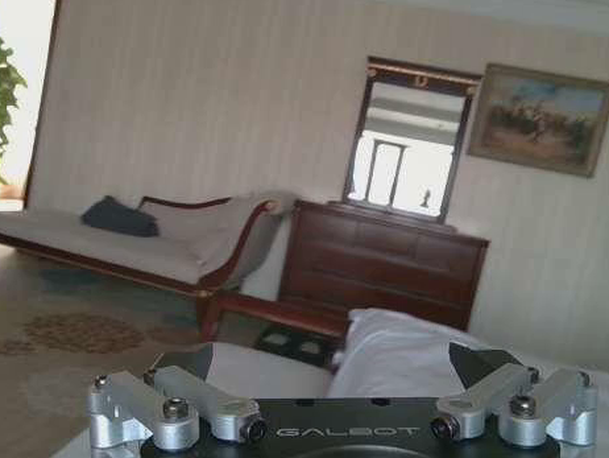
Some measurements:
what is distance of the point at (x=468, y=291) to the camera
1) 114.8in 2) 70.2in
1)
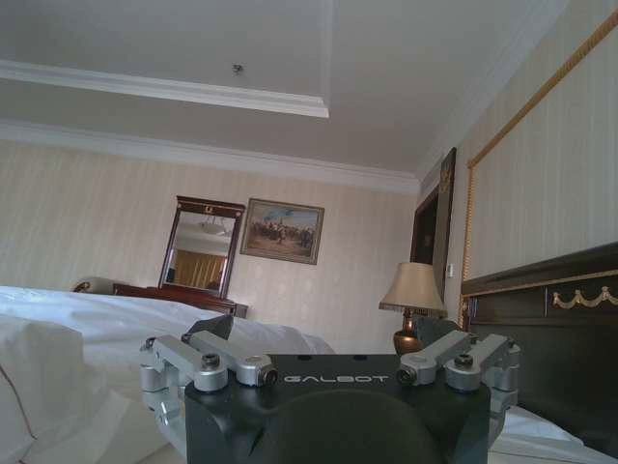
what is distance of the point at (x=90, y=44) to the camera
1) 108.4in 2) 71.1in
1)
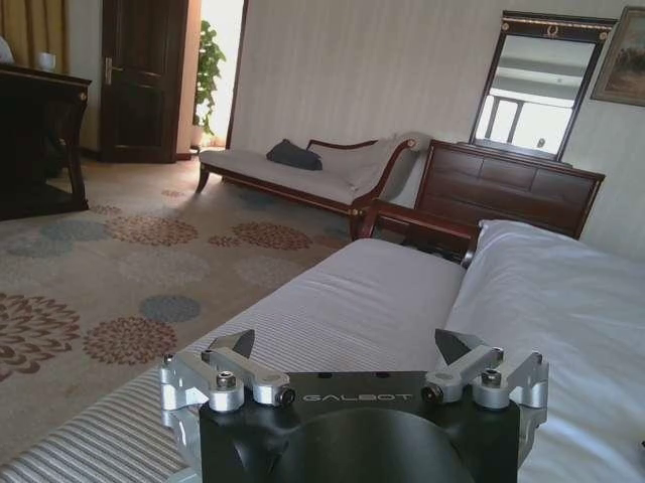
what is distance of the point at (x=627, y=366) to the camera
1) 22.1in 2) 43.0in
1)
